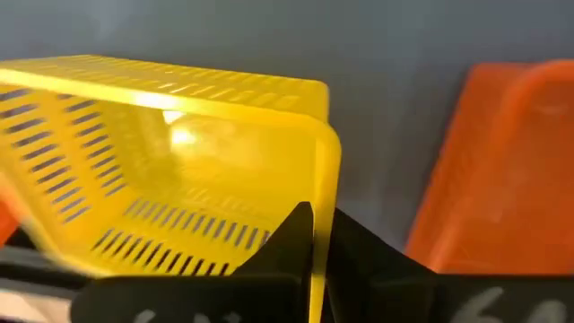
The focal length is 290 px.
the yellow basket at pixel 171,170 range from camera	18.8 cm
lens-to-point at 22,147 distance	13.5 cm
depth reading for the point at 3,206	18.8 cm
depth reading for the point at 278,233	7.8 cm
